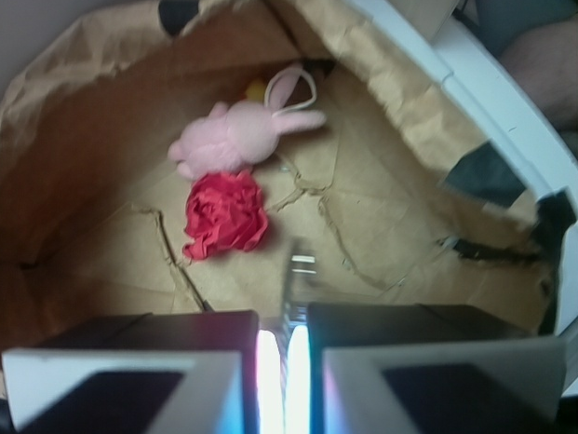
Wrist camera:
The z-distance from the camera to pixel x=9, y=258 is 16.8 centimeters.
The range from the camera to pixel x=196, y=289 is 20.5 centimeters.
From the lens, pixel x=301, y=196 is about 21.5 centimeters away.
